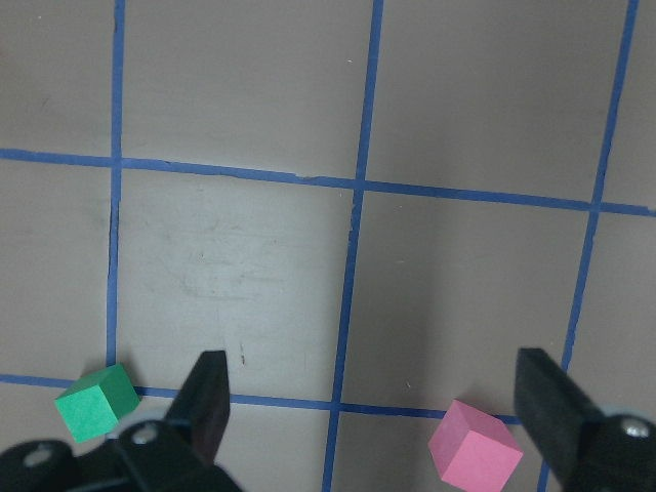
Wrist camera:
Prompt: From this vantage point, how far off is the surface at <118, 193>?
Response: 46.4 cm

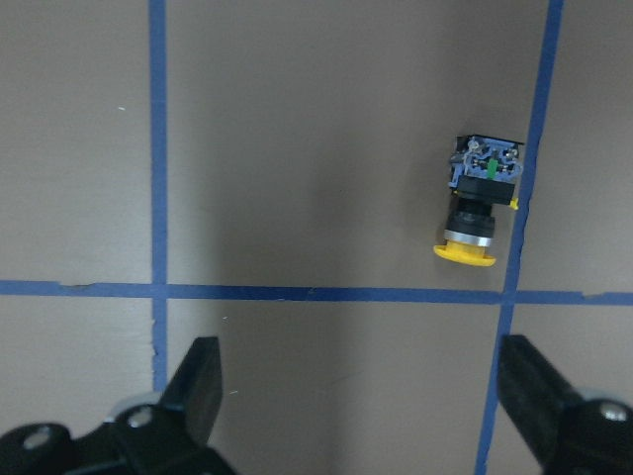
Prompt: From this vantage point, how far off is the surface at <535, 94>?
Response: 29.6 cm

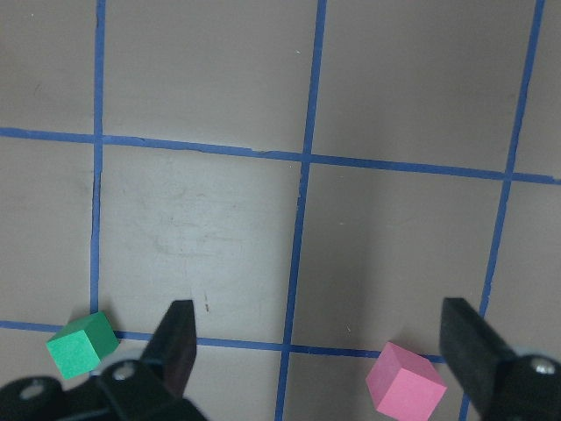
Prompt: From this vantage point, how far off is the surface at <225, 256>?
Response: 48.6 cm

